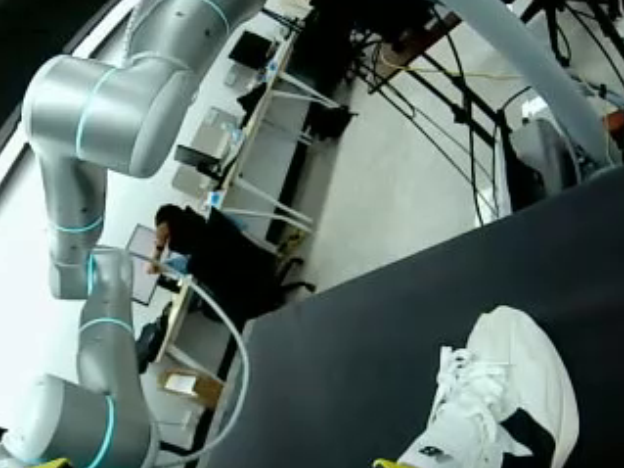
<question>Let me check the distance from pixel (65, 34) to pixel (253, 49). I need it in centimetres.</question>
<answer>205</answer>
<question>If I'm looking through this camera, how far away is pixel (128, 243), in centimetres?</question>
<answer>316</answer>
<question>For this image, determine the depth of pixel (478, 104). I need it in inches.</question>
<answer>53</answer>
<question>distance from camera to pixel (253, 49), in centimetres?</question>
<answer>437</answer>
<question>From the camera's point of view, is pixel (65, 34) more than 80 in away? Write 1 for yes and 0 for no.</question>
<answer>1</answer>
